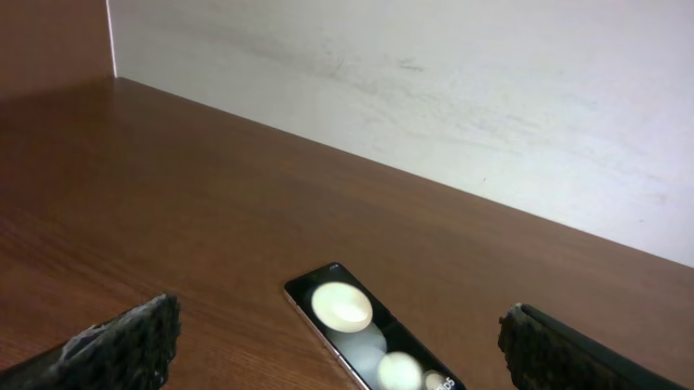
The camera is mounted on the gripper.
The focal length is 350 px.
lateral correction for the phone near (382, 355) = right
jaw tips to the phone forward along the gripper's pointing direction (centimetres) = 12.7
